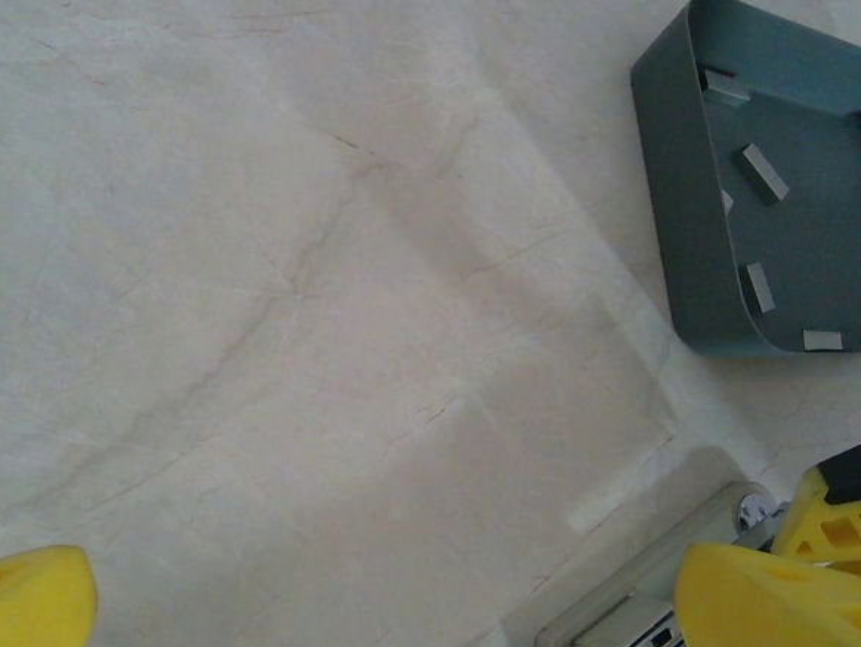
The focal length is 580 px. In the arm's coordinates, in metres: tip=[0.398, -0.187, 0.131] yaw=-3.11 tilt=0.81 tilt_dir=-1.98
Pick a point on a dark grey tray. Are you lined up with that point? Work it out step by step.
Dark grey tray: at (799, 73)
Spot straight below the gripper: (246, 545)
Offset right in the image ≈ 0.317 m
Offset up in the image ≈ 0.267 m
Image right, in the arm's axes = (cos(yaw), sin(yaw)) = (cos(-3.11), sin(-3.11)) = (-1.000, -0.032)
Image up, in the arm's axes = (-sin(yaw), cos(yaw)) = (0.032, -1.000)
Move = offset right × image right + offset up × image up = 0.317 × (-1.000, -0.032) + 0.267 × (0.032, -1.000) = (-0.308, -0.277) m
Target = tip + move = (0.398, -0.187) + (-0.308, -0.277) = (0.090, -0.464) m
Length of the move = √((-0.308)² + (-0.277)²) = 0.414 m
Lined up (within 0.02 m)? 0.414 ≥ 0.02, so no
